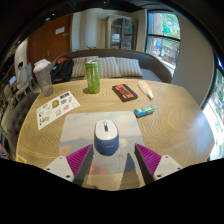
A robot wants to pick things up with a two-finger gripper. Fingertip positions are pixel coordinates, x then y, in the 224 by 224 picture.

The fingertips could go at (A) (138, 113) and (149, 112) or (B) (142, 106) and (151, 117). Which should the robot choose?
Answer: B

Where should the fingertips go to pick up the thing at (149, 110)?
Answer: [[138, 106], [151, 118]]

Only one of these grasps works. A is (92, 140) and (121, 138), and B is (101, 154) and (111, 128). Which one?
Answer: A

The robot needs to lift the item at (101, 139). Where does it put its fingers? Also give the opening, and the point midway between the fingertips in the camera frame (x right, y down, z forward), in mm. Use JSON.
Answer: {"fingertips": [[91, 136], [122, 138]], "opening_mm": 88, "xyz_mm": [-16, 74, 244]}

